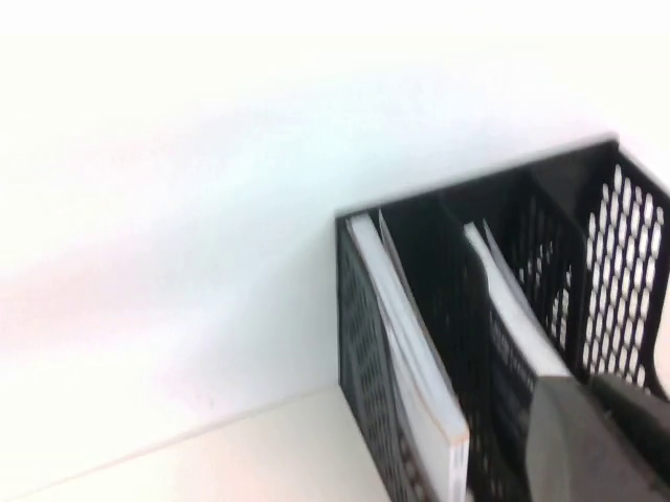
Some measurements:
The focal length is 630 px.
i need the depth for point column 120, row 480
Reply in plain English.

Point column 120, row 480 has a depth from the camera of 63.7 cm.

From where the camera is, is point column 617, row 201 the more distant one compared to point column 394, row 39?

yep

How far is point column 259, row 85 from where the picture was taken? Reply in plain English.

The distance from the camera to point column 259, row 85 is 43.2 cm.

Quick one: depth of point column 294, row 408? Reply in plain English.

From the viewpoint of this photo, point column 294, row 408 is 69.2 cm away.

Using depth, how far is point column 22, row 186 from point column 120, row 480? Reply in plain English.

The straight-line distance between point column 22, row 186 and point column 120, row 480 is 34.7 cm.

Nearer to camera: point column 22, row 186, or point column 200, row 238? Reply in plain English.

Weighing point column 22, row 186 against point column 200, row 238 for camera distance, the nearer is point column 22, row 186.

